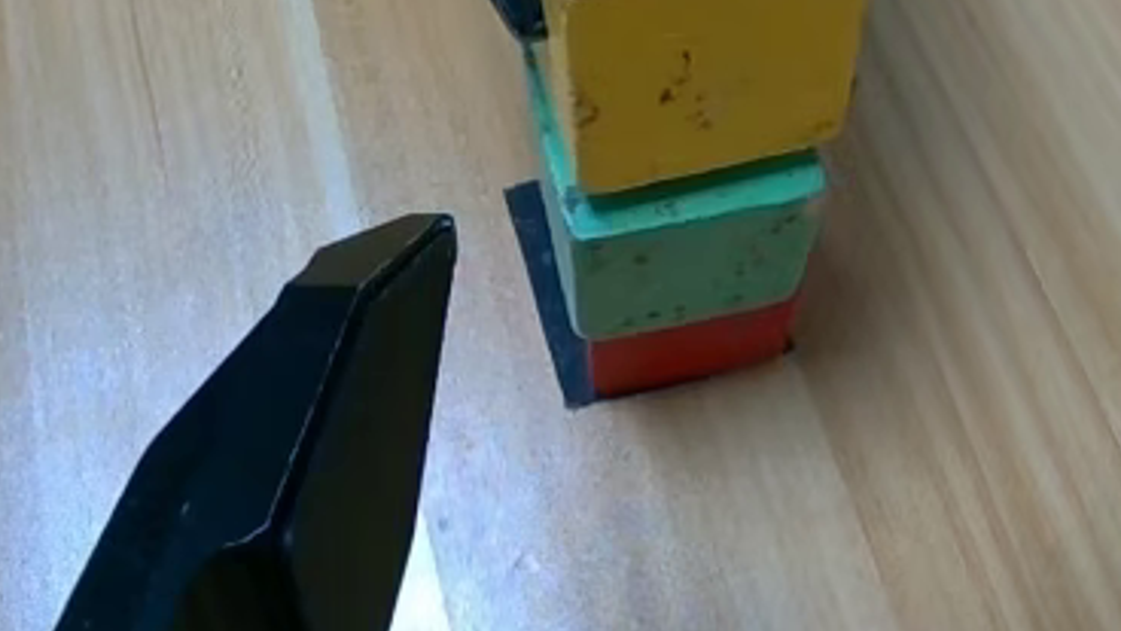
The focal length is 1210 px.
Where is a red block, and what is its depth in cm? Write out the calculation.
Position in the image: (696, 345)
Opposite edges: (589, 374), (793, 323)
Size in the image = sqrt((793 - 589)^2 + (374 - 323)^2) = 210 px
Actual size: about 4.0 cm
Distance from the camera = focal length * actual size / size in the image = 1210 * 4.0 / 210 = 23.0 cm
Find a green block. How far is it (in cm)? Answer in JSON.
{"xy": [683, 242], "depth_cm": 19.0}
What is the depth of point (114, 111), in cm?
26.1
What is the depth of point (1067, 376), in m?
0.245
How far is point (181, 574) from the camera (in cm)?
7.6
